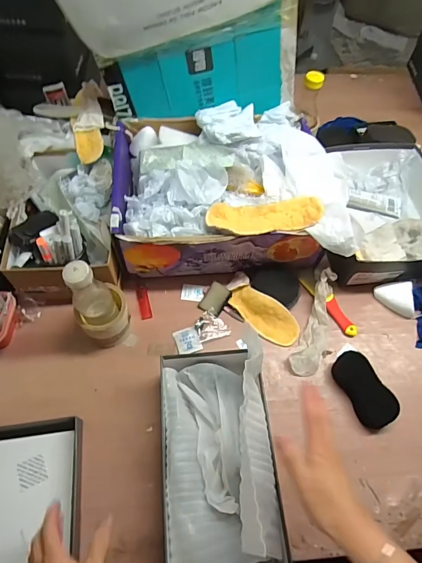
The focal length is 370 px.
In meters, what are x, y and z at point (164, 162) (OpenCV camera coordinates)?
(-0.092, -0.234, 0.732)

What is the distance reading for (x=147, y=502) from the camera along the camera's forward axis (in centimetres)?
56.5

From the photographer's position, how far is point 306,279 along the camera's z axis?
74.6 cm

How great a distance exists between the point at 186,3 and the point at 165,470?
27.71 inches

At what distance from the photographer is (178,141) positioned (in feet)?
2.52

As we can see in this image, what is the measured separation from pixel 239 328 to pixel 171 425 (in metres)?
0.23

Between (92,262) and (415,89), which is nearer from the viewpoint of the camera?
(92,262)

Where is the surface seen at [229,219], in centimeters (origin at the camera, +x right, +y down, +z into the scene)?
(3.3, -11.1, 66.6)

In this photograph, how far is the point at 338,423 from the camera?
62.8 centimetres

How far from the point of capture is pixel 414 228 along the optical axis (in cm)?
77.3

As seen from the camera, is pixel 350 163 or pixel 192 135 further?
pixel 350 163

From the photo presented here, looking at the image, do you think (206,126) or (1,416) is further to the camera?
(206,126)

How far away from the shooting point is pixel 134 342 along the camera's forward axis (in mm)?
684

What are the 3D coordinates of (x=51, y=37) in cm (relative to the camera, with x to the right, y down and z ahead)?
(-35.4, -54.2, 82.6)

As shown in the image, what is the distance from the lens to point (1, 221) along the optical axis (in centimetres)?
67.9

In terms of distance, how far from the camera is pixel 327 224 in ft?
2.08

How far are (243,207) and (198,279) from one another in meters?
0.18

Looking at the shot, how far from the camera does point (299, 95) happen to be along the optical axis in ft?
2.77

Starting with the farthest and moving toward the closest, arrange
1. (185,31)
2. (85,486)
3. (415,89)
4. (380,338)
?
(415,89)
(380,338)
(185,31)
(85,486)

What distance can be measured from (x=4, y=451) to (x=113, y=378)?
19.5 centimetres

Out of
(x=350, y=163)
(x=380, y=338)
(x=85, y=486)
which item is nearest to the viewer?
(x=85, y=486)

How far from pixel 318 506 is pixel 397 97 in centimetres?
113.3

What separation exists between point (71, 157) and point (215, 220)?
36.6 cm
